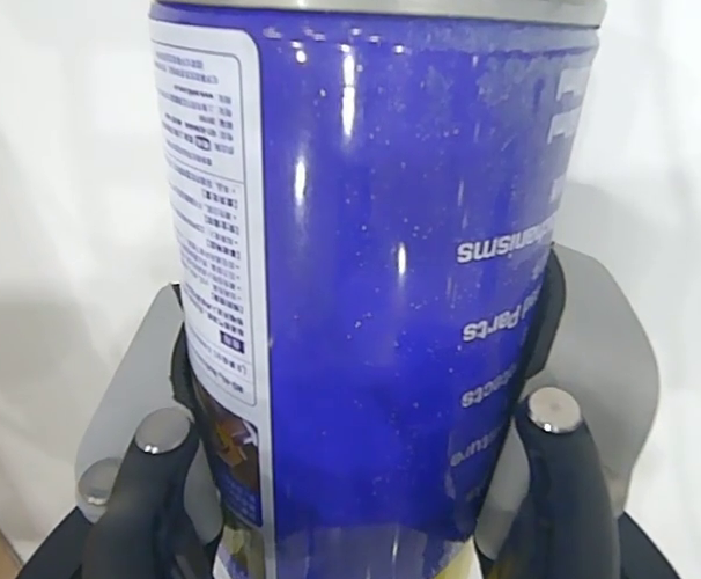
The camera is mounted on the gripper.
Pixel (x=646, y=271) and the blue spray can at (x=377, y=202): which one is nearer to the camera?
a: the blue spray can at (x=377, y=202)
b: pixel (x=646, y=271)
a: the blue spray can at (x=377, y=202)

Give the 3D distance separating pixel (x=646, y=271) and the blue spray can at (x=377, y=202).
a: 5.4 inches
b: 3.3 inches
b: 3.3 inches

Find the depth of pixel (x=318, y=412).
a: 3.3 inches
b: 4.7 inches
a: 3.3 inches

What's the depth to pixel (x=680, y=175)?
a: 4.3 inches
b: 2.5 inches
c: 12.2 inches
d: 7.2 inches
a: 4.3 inches

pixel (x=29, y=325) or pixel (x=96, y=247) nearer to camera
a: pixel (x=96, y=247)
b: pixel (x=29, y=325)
a: pixel (x=96, y=247)

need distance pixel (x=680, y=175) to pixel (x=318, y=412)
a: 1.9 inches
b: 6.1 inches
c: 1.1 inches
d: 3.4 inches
d: 3.4 inches

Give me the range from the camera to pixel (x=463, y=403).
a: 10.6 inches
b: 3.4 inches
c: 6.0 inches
b: 3.4 inches

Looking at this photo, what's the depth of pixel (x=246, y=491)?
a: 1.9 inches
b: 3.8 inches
b: 3.8 inches

